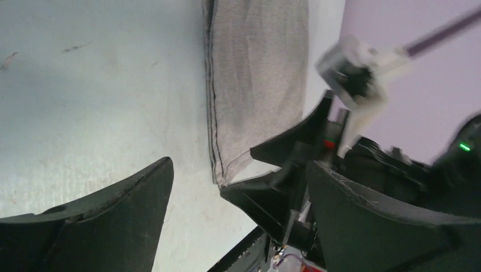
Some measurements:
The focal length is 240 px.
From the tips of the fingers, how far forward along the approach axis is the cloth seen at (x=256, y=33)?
Around 0.220 m forward.

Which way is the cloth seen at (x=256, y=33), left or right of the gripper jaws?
Right!

